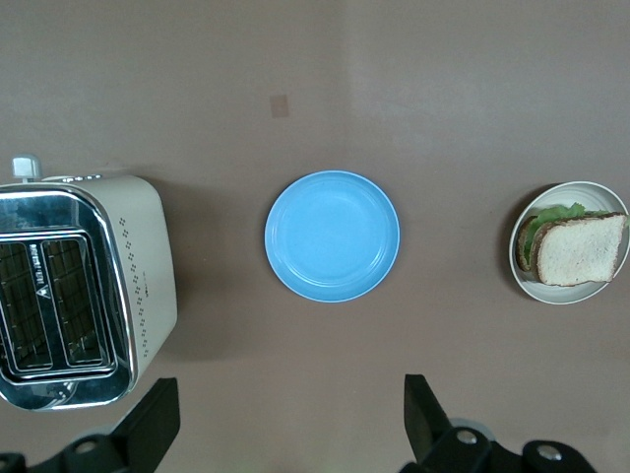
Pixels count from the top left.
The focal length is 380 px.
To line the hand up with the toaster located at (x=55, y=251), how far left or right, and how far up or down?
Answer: 266mm to the left; 30mm up
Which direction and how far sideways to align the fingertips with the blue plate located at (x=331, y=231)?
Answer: 29mm to the right
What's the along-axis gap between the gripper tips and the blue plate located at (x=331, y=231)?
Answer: about 414mm
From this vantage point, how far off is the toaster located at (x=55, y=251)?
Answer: about 397mm
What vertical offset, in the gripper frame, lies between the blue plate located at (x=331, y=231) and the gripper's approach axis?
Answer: 41mm up
